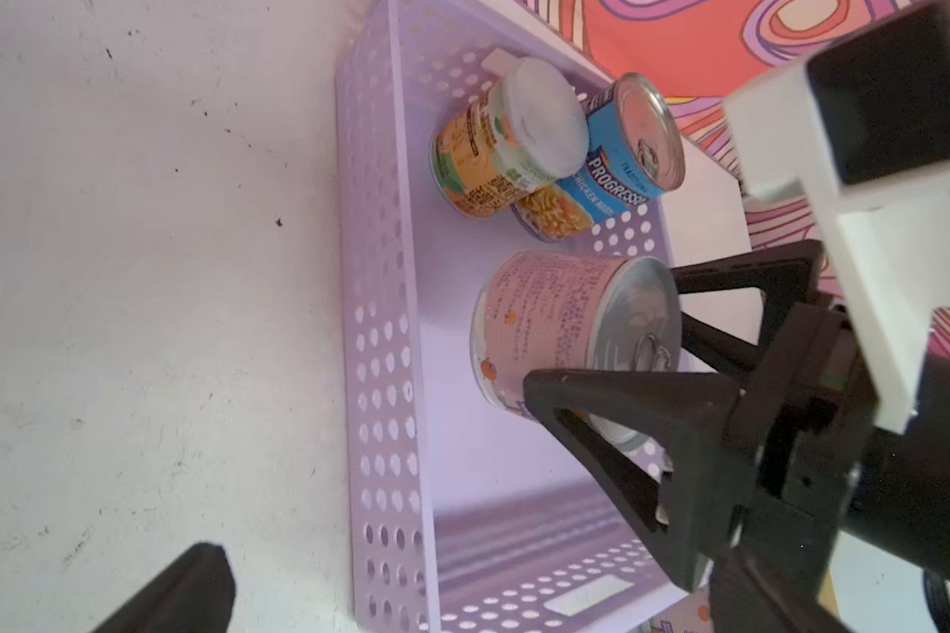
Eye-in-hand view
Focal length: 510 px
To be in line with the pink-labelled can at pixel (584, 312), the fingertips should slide 4 centimeters right.
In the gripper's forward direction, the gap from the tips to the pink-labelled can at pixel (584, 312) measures 11 centimeters.
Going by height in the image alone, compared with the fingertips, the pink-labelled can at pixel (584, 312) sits higher.
